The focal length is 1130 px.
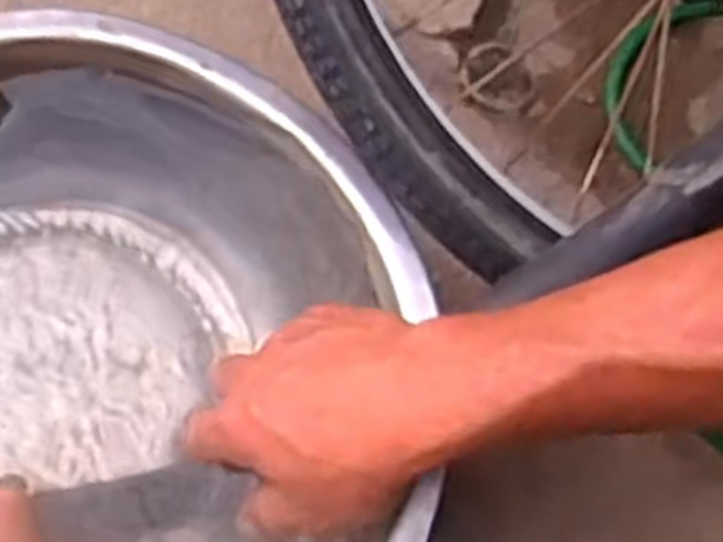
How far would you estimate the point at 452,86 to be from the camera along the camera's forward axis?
713mm

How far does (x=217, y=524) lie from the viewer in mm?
534

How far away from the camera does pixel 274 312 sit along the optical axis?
1.970 feet

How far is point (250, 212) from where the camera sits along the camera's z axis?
591 millimetres

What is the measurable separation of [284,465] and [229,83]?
0.667 feet

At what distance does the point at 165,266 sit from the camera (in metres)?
0.609

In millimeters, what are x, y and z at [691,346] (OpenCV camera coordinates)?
(107, 26, 402)

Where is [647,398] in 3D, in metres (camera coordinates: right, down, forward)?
(0.095, 0.044, 0.410)

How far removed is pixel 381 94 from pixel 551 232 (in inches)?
3.94

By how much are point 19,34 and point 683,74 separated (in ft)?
1.329

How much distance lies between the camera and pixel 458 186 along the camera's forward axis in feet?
1.755

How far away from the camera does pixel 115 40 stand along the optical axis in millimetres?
566

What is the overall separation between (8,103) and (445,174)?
0.226 metres

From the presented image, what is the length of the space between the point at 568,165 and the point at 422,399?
29.4 cm

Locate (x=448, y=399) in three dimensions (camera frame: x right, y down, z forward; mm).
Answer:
(31, 49, 435)

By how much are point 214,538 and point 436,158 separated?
0.673 ft

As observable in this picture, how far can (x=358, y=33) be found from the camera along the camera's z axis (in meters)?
0.528

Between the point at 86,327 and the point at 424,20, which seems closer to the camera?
the point at 86,327

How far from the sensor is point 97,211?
0.598m
